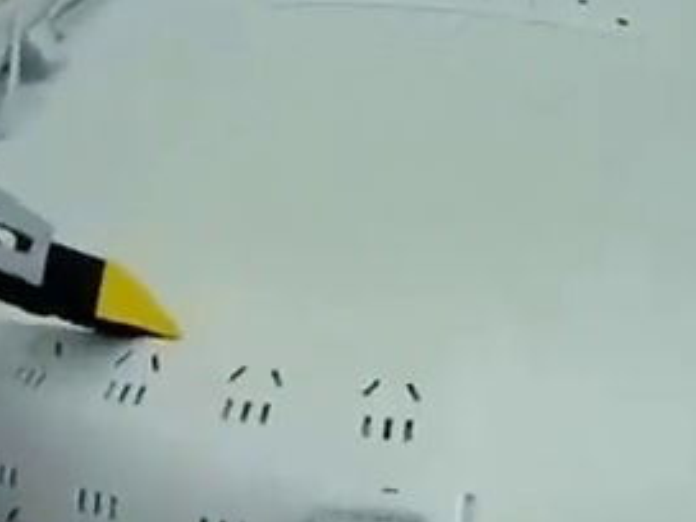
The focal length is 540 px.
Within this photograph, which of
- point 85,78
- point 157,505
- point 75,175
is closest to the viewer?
point 157,505

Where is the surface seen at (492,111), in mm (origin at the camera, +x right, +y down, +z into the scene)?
(75, -80, 269)

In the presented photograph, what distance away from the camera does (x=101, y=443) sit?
0.16 metres

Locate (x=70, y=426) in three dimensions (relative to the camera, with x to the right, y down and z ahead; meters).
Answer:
(-0.096, 0.054, 0.162)

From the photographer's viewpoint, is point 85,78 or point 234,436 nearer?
point 234,436

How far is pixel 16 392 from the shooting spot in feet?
0.56

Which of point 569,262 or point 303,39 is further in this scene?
point 303,39

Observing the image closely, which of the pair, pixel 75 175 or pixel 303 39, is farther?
pixel 303 39

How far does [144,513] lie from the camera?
0.14m

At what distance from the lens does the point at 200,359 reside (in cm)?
17.8

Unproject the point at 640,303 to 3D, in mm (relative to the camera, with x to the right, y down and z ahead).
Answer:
(123, 15, 203)

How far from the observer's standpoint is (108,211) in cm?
25.3

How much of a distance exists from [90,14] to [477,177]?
13.67 inches

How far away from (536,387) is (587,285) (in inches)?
2.07

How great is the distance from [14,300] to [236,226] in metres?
0.11

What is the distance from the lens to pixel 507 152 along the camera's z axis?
0.826 ft

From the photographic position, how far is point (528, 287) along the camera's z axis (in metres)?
0.21

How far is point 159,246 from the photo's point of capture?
237 millimetres

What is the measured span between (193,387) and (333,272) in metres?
0.08

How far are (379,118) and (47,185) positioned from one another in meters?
0.19

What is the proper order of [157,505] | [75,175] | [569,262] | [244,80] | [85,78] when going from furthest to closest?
1. [85,78]
2. [244,80]
3. [75,175]
4. [569,262]
5. [157,505]

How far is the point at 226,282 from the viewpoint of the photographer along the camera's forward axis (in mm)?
223

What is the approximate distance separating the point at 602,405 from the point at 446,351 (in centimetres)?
6.4
